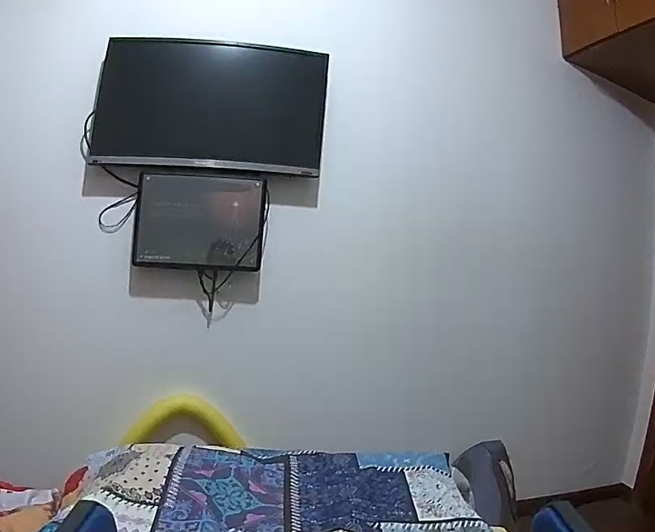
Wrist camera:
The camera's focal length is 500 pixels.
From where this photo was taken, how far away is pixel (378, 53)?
From where the picture was taken, pixel (378, 53) is about 168 cm away.
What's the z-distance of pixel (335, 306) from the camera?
From the lens, pixel (335, 306) is about 164 cm away.
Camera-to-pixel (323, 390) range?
Pixel (323, 390) has a depth from the camera of 163 cm.
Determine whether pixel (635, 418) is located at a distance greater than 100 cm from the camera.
Yes
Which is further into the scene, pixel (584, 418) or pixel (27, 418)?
Of the pair pixel (584, 418) and pixel (27, 418), the one farther out is pixel (584, 418).
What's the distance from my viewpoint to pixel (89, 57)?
The range from the camera to pixel (89, 57) is 143 cm.
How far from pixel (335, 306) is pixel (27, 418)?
Going straight from pixel (27, 418) to pixel (335, 306) covers 109 cm.
